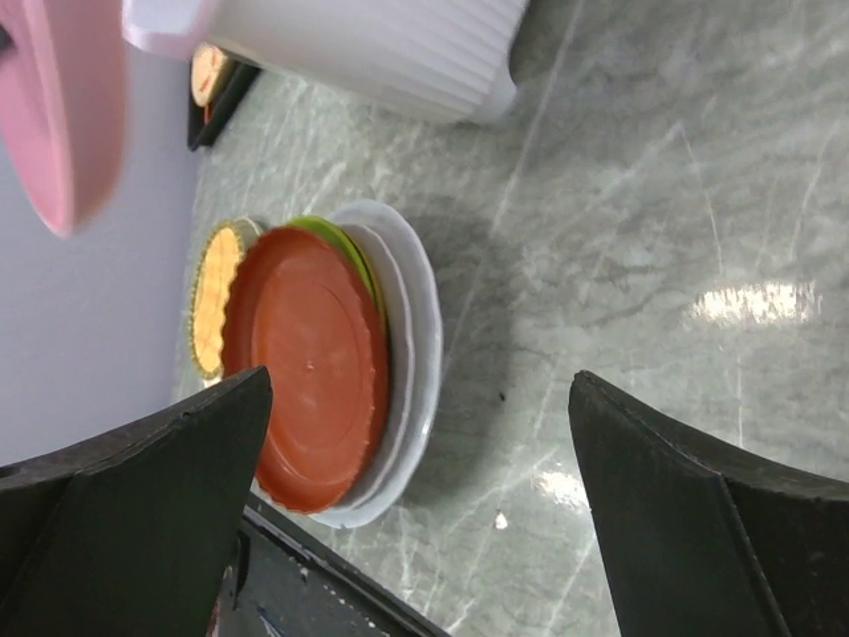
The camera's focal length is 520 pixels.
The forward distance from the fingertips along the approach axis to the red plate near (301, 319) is 5 in.
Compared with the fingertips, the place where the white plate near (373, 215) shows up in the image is higher.
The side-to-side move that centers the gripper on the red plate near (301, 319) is 3 in left.
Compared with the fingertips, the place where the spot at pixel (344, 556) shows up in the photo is lower.
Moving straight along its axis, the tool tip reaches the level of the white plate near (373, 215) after 7 in.
